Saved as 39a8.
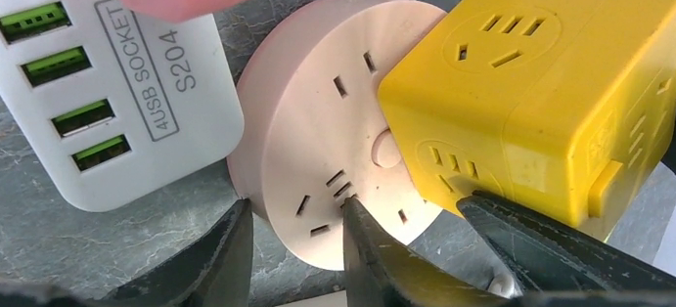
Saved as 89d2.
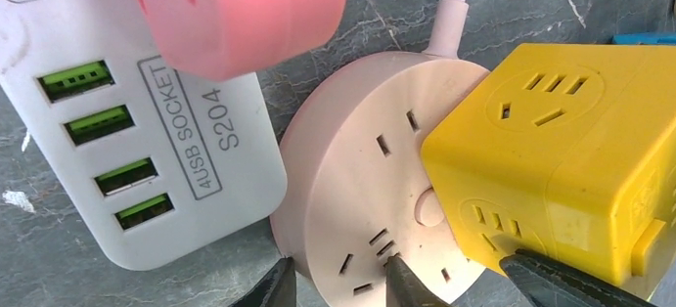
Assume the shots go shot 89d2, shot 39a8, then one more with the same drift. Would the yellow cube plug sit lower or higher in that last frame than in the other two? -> higher
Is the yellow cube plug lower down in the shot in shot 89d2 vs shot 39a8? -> yes
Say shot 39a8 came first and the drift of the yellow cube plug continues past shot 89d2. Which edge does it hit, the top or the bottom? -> the bottom
